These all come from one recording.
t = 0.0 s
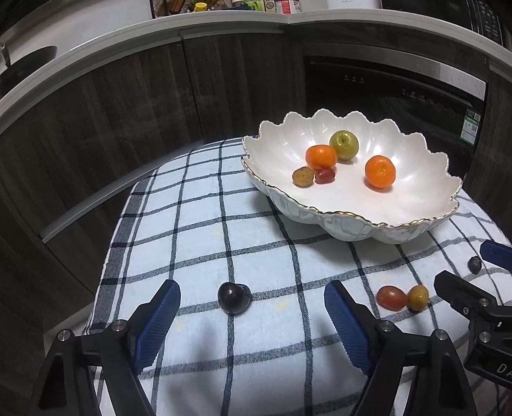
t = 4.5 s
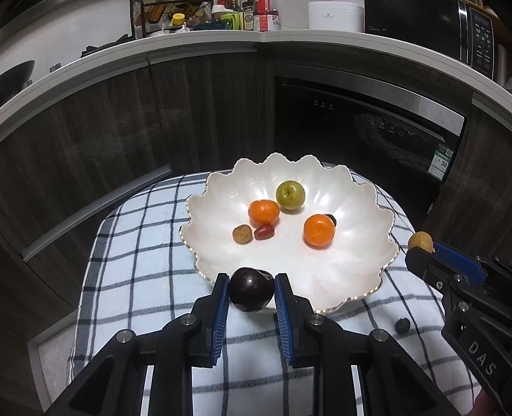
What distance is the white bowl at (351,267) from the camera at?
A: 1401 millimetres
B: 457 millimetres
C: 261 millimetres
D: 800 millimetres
C
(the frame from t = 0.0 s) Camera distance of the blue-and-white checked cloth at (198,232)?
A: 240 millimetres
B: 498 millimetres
A
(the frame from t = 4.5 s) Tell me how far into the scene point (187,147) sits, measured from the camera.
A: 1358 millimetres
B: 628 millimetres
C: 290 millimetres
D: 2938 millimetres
B
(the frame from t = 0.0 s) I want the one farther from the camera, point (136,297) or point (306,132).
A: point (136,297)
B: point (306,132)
B
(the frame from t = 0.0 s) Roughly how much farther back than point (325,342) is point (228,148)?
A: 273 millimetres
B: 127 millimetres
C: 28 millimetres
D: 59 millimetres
A
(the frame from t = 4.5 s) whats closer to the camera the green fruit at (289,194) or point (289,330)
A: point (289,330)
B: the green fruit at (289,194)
A
